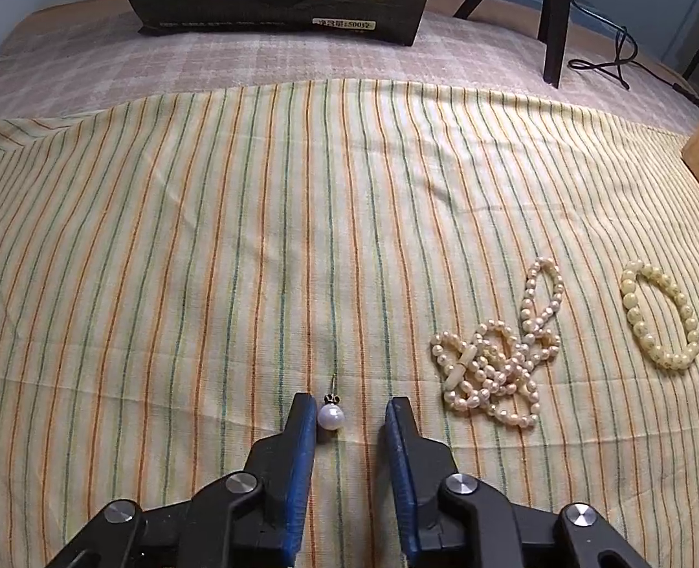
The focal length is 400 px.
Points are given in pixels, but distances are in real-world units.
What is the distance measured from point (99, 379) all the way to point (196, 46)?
0.24m

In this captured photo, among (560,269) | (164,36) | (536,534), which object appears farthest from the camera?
(164,36)

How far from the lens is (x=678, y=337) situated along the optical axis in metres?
0.15

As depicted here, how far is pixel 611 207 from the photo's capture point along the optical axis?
0.642 ft

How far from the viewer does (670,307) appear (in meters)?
0.16

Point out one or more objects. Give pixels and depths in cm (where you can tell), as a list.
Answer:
- pale bead bracelet [661, 319]
- striped cloth [153, 287]: 13.6 cm
- tangled pearl necklace [502, 364]

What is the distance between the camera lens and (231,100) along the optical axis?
199mm

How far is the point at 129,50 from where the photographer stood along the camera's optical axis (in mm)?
234

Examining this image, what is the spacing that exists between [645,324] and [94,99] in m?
0.33

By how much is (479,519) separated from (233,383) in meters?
0.09

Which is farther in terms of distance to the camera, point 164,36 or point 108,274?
point 164,36

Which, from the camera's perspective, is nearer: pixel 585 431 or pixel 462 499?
pixel 462 499

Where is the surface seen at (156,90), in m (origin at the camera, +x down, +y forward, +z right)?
(-0.120, 0.204, -0.117)

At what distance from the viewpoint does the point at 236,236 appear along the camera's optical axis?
15.3 centimetres

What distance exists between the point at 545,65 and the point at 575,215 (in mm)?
193

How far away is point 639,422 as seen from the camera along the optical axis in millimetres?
129

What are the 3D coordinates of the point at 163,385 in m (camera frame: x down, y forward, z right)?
(0.033, 0.119, -0.062)

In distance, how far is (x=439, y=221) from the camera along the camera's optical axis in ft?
0.56
